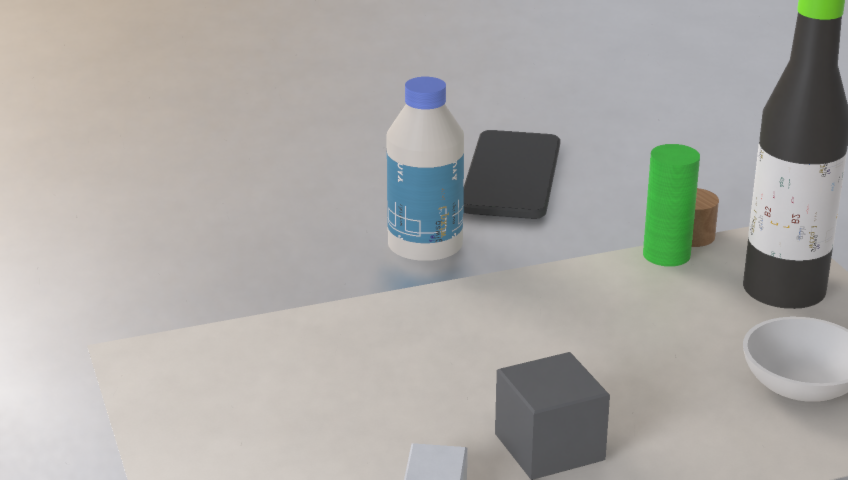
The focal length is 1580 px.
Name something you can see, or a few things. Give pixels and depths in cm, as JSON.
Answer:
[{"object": "bowl", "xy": [799, 357], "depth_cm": 106.7}, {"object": "bottle", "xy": [800, 167], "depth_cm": 107.8}]

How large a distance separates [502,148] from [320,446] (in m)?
0.432

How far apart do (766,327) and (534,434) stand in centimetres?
21.4

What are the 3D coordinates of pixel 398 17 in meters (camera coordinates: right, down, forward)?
(-0.026, -0.230, 1.634)

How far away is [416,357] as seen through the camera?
1.076m

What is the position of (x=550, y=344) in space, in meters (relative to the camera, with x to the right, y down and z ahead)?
(0.087, 0.072, 1.090)

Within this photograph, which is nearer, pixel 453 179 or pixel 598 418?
pixel 598 418

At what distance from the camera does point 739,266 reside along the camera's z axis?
1.184 m

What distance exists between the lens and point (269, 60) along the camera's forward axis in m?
1.534

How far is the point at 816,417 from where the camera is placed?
101.5cm

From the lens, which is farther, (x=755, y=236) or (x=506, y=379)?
(x=755, y=236)

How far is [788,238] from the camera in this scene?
110.5cm

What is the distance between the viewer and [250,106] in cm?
143.9

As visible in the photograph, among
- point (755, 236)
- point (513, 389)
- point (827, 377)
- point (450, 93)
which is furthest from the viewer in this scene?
point (450, 93)

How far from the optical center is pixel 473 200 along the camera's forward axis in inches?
49.65

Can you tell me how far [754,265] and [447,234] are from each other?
0.227 meters

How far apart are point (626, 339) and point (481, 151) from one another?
0.974ft

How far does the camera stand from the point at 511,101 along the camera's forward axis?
4.755ft
